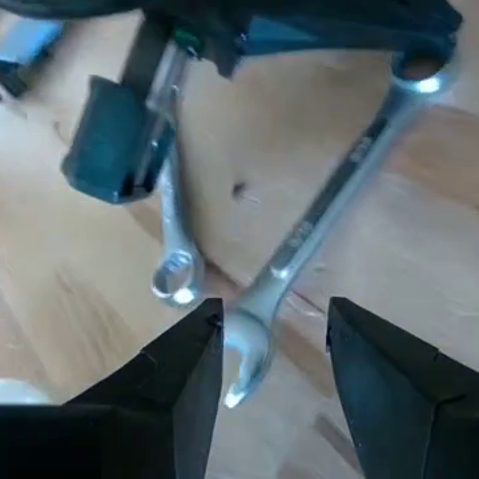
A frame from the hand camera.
offset from gripper axis to the silver wrench at (325, 212) - right 1.9 centimetres, up 1.4 centimetres
the silver wrench at (325, 212) z-depth - 15.1 centimetres
